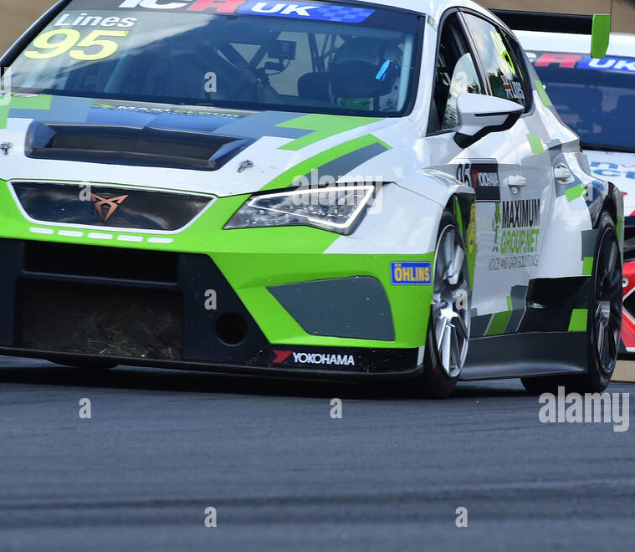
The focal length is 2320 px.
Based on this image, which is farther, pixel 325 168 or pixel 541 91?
pixel 541 91

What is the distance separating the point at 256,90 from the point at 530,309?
155 centimetres

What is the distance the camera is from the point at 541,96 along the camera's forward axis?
10.3 m

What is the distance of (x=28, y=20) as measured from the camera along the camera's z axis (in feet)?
74.6

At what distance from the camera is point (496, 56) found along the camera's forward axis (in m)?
10.0

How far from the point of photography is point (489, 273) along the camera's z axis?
889cm

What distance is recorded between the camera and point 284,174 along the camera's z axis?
7926mm

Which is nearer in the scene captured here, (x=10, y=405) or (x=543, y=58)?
(x=10, y=405)

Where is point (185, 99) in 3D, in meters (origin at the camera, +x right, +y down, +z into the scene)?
(-0.49, -0.66, 8.67)

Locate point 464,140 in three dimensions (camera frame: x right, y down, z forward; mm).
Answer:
(554, -508, 8722)

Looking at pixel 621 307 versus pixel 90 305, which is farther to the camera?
pixel 621 307

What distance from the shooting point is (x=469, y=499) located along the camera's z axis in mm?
5986

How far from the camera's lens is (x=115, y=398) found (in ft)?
26.2

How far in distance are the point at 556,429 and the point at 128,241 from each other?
1579 mm

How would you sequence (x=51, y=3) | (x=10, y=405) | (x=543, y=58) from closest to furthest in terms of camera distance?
1. (x=10, y=405)
2. (x=543, y=58)
3. (x=51, y=3)

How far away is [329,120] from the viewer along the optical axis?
837cm

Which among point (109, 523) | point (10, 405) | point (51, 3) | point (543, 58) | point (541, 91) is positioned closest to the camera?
point (109, 523)

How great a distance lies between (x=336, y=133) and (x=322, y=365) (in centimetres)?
86

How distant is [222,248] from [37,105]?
1.14 metres

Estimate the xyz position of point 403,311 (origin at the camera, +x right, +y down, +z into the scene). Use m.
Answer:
(0.29, 0.12, 7.93)

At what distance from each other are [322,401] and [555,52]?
4.83 m

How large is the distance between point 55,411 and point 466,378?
1821 millimetres

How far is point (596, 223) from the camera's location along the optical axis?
32.9 ft
